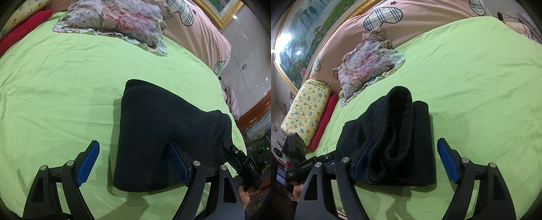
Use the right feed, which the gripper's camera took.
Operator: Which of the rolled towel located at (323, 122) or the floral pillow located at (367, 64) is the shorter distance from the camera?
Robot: The floral pillow.
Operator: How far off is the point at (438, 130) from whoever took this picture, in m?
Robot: ~0.150 metres.
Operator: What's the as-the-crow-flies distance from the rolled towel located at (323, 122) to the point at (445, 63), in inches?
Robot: ~29.9 inches.
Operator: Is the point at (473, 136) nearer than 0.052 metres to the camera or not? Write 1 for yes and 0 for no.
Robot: 0
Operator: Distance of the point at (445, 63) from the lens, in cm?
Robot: ~25.1 centimetres.
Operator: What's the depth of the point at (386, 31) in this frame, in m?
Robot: ~0.416 metres.
